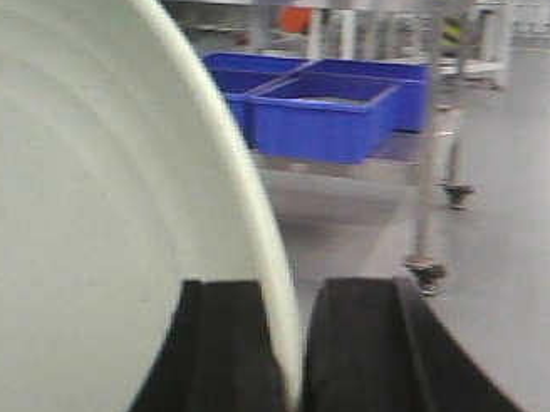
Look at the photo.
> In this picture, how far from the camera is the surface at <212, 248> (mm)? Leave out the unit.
129
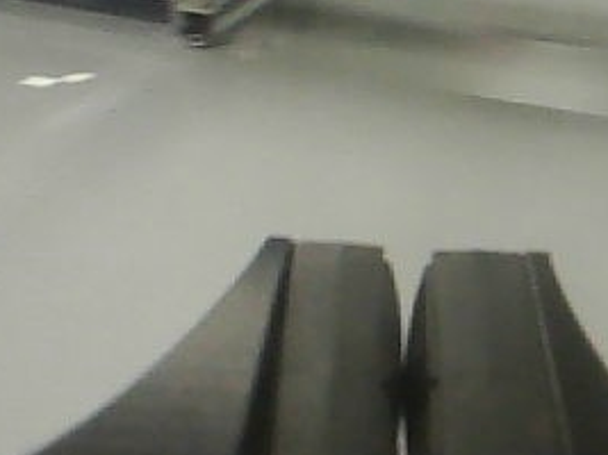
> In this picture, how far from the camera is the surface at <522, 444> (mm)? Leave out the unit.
87
